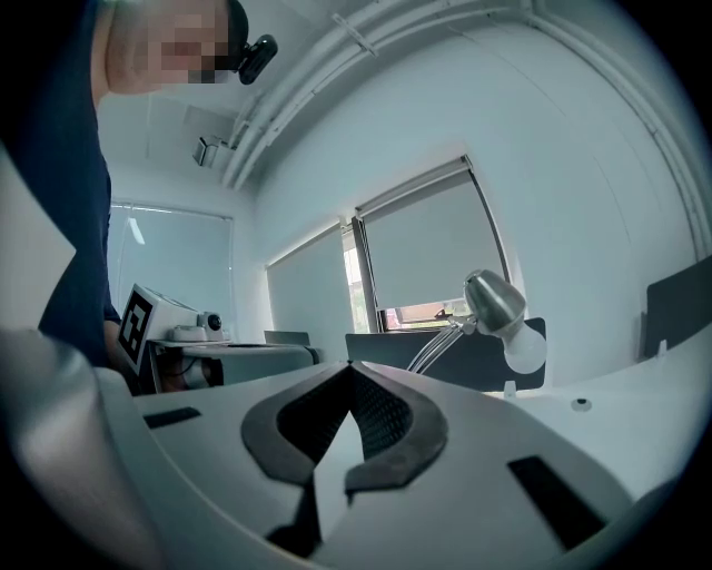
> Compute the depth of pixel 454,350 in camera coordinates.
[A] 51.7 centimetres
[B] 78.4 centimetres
[A] 51.7 centimetres
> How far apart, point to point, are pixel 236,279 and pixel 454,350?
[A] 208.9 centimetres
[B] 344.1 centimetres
[A] 208.9 centimetres
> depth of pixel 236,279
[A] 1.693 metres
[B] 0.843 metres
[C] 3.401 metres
[A] 1.693 metres
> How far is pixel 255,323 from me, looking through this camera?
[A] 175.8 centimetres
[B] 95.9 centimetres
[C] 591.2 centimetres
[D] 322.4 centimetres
[A] 175.8 centimetres
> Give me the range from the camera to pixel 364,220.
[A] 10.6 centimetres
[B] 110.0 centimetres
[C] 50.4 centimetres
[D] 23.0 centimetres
[B] 110.0 centimetres
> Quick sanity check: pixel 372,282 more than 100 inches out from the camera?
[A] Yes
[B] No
[B] No
